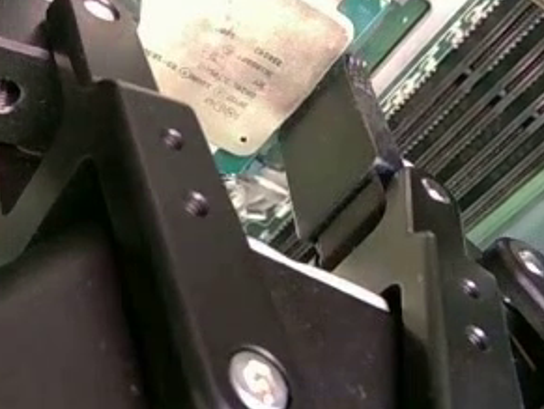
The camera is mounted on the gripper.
**Depth estimate for the surface at column 391, row 73, please.
1: 610 millimetres
2: 87 millimetres
3: 319 millimetres
4: 166 millimetres**
4

**Depth of the surface at column 533, row 75 from the viewer?
1: 166 millimetres
2: 260 millimetres
3: 405 millimetres**
1

**How far apart, point to point, are the surface at column 391, row 73 and the surface at column 285, row 77?
1: 6 millimetres
2: 3 millimetres
3: 26 millimetres
4: 13 millimetres**
3

**Need depth of the surface at column 114, row 404 from the camera.
1: 67 millimetres
2: 44 millimetres
3: 100 millimetres
4: 29 millimetres**
1

**Is distance camera to the surface at column 285, row 77 smaller than 200 millimetres?
1: Yes
2: No**
1

**Is the surface at column 346, row 329 nearer than 40 millimetres to the camera or not?
1: Yes
2: No**
2

